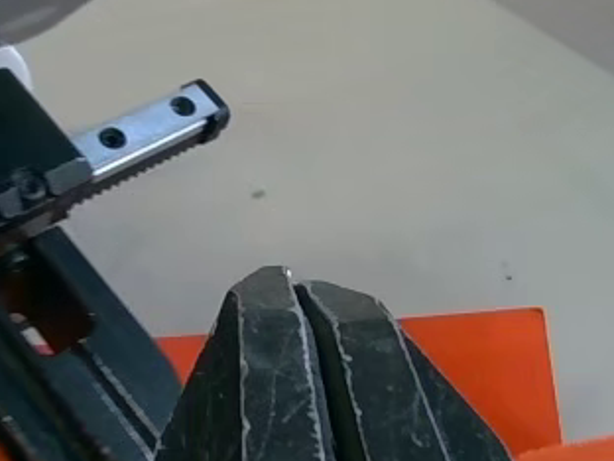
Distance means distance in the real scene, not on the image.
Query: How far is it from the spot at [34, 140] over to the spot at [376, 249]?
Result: Straight-line distance, the spot at [34, 140] to the spot at [376, 249]: 127 mm.
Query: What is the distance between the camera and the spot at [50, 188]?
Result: The spot at [50, 188] has a depth from the camera of 130 mm.
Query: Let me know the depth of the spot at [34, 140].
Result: Measured from the camera, the spot at [34, 140] is 130 mm away.
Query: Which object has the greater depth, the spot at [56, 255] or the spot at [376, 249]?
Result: As for the spot at [56, 255] and the spot at [376, 249], the farther away is the spot at [376, 249].
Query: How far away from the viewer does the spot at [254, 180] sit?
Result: The spot at [254, 180] sits 250 mm from the camera.
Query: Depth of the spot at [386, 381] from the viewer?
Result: The z-distance from the camera to the spot at [386, 381] is 71 mm.
